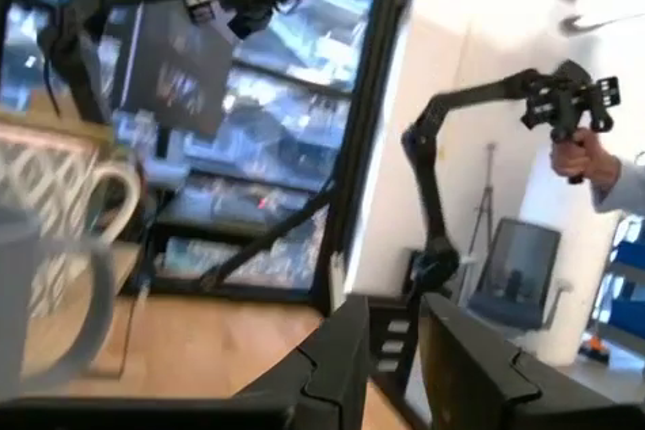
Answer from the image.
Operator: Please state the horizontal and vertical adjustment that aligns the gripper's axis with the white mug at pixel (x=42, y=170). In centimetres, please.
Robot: Go 17.9 cm left and 1.1 cm up.
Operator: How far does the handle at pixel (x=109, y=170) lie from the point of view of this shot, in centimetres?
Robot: Somewhere near 28.9 cm.
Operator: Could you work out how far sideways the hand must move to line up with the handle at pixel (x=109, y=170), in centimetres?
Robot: 17.4 cm left, more or less.
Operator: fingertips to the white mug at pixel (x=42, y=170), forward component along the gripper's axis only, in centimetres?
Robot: About 13.6 cm.
